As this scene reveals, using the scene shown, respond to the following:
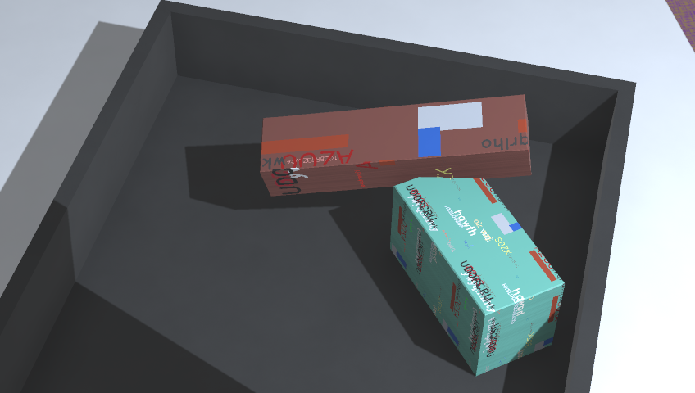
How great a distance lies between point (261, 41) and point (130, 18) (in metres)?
0.173

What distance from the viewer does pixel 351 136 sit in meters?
0.988

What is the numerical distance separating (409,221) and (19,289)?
0.282m

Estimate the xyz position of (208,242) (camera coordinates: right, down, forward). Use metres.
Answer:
(-0.108, 0.036, 1.041)

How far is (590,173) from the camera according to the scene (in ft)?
3.598

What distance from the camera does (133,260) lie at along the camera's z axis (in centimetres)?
102.8

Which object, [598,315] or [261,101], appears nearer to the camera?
[598,315]

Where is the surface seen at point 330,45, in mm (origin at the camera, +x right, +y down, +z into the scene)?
(-14, -125, 1100)

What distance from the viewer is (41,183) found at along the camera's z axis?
1086mm

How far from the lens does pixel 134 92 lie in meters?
1.066

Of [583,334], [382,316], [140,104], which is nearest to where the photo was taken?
[583,334]

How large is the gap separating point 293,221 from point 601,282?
258 mm

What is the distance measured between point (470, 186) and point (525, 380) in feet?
0.482

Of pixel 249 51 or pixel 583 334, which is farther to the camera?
pixel 249 51

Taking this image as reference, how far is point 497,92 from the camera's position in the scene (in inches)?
43.01

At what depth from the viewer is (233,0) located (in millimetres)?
1247

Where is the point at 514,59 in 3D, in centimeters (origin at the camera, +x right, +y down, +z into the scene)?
(15.0, -12.3, 119.7)

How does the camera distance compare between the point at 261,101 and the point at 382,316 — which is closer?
the point at 382,316

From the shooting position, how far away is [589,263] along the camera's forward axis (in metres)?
0.948

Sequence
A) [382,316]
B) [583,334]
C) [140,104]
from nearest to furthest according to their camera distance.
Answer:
[583,334] < [382,316] < [140,104]

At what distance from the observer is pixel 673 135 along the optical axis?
1.135 meters

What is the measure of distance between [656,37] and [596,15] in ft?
0.197

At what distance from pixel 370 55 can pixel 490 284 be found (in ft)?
0.855
